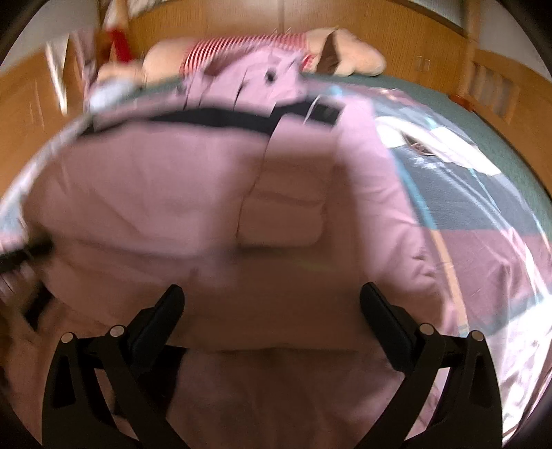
Q: What's the camera depth reading for the spot at <276, 256>? Measure in metres. Reply in plain English.
A: That's 0.120 m.
Q: Do you think the spot at <222, 86> or the spot at <335, 331> is closer to the camera? Reply in plain English.
A: That's the spot at <335, 331>.
Q: what depth is the spot at <332, 365> at
Measure in metres. Reply in plain English.
A: Close to 0.086 m.
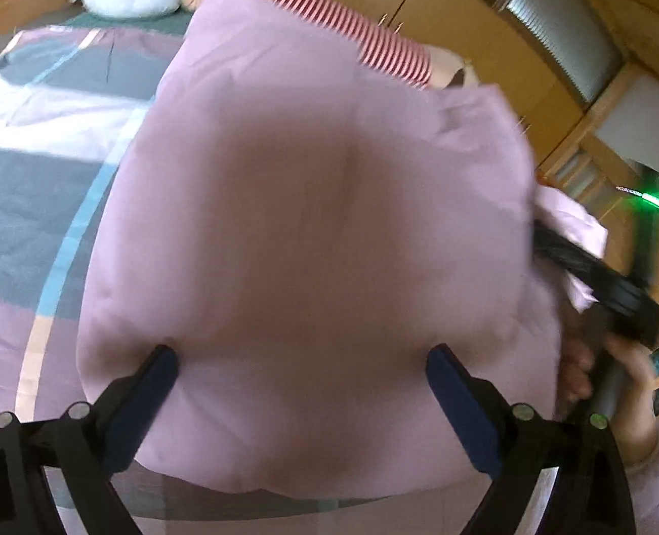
Q: What's the camera depth reading for the spot at <199, 323>? Measure in metres. Reply in plain English.
A: That's 0.104 m.
Q: what depth is the spot at <189, 192> at
Measure in metres. Reply in plain English.
A: Close to 0.106 m.
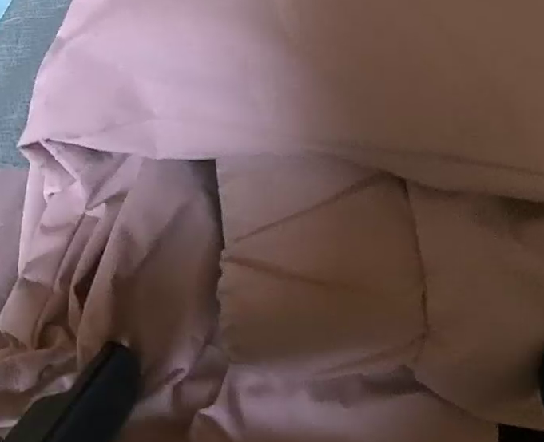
Q: What's the camera depth reading for the spot at <469, 82>? Measure in metres. Reply in plain English.
A: That's 0.086 m.
Q: what depth is the spot at <208, 73> at
Measure in metres. Reply in plain English.
A: Close to 0.095 m.
